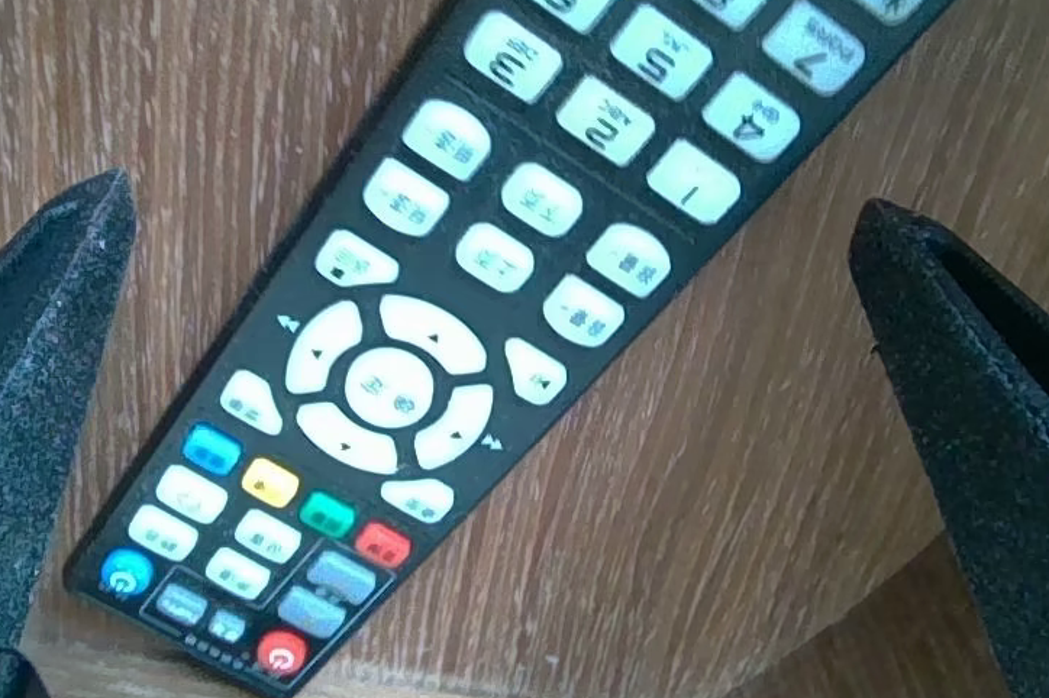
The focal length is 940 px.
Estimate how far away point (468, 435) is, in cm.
14.0
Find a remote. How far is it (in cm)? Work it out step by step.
Position in the image: (596, 145)
Endpoints: (430, 25), (695, 272)
Span in pixels = sqrt((695 - 430)^2 + (272 - 25)^2) = 362 px
Actual span ≈ 4.7 cm
Distance from the camera = focal length * actual span / span in pixels = 940 * 4.7 / 362 = 12.2 cm
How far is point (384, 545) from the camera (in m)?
0.152
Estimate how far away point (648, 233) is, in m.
0.121
